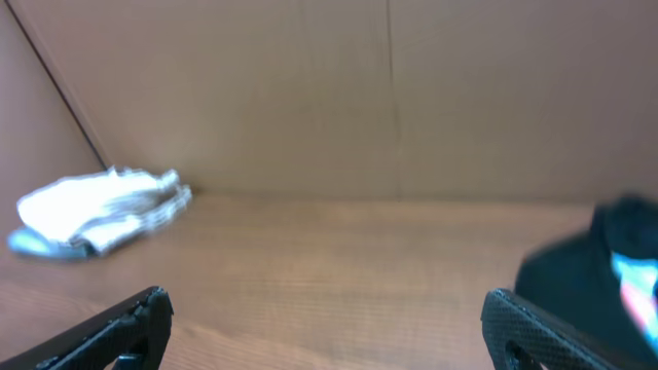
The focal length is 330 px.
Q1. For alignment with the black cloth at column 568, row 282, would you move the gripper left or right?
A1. Right.

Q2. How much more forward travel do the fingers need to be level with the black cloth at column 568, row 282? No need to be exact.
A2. About 0.24 m.

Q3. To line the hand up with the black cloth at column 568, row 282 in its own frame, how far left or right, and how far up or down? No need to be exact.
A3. Right: 0.29 m, down: 0.20 m.

